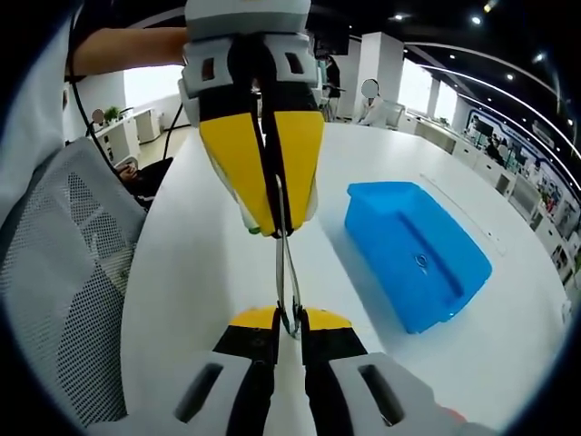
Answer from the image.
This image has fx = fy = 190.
[request] Estimate the extra distance from the camera to pixel (172, 91) compared with pixel (253, 218).
A. 412.3 centimeters
B. 273.8 centimeters
[reply] B. 273.8 centimeters
[request] Estimate the extra distance from the camera to pixel (440, 217) compared with pixel (279, 366).
A. 4.7 centimeters
B. 7.9 centimeters
C. 13.4 centimeters
[reply] B. 7.9 centimeters
[request] Estimate the extra distance from the camera to pixel (374, 116) compared with pixel (280, 158).
A. 178.5 centimeters
B. 279.8 centimeters
[reply] A. 178.5 centimeters
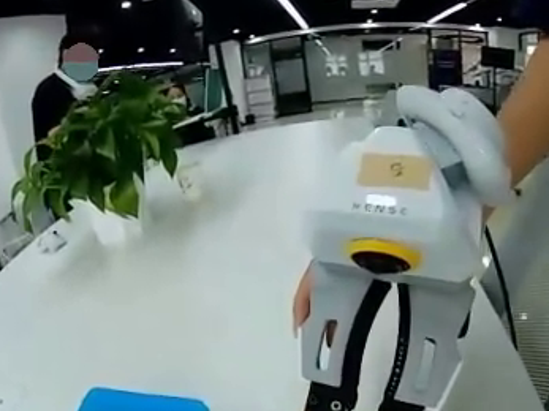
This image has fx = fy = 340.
[request] Estimate the extra distance from the camera to pixel (268, 116) compared with pixel (407, 389).
A. 1042.9 centimeters
B. 613.6 centimeters
C. 1772.5 centimeters
[reply] B. 613.6 centimeters
[request] Estimate the extra distance from the camera to pixel (340, 60) compared with the potted plant at (102, 150).
A. 1346.9 centimeters
B. 841.1 centimeters
C. 525.3 centimeters
[reply] C. 525.3 centimeters
[request] Estimate the extra distance from the camera to pixel (443, 10) compared with pixel (328, 350).
A. 712.9 centimeters
B. 1106.1 centimeters
C. 459.5 centimeters
D. 1716.1 centimeters
[reply] C. 459.5 centimeters
